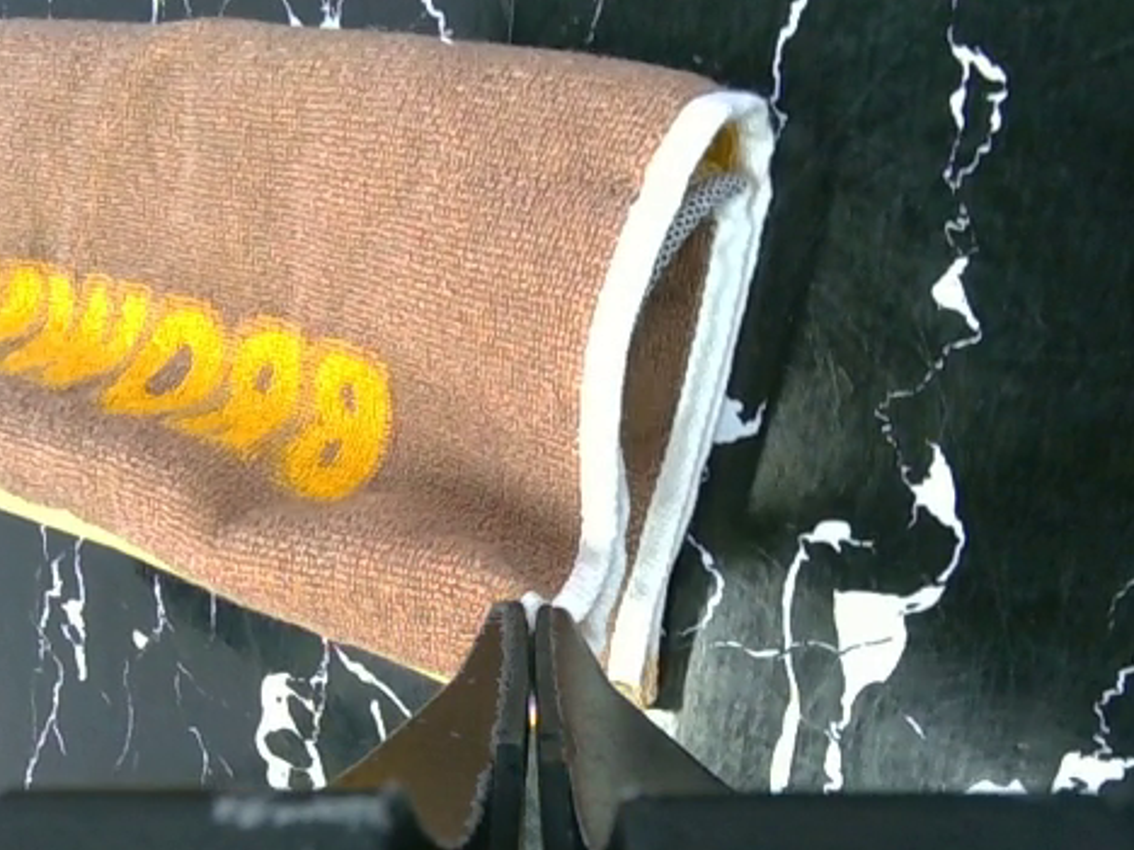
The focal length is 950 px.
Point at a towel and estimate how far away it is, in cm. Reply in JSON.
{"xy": [245, 279], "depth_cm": 19.6}
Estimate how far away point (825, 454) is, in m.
0.174
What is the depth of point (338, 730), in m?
0.248
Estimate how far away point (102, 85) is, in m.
0.207
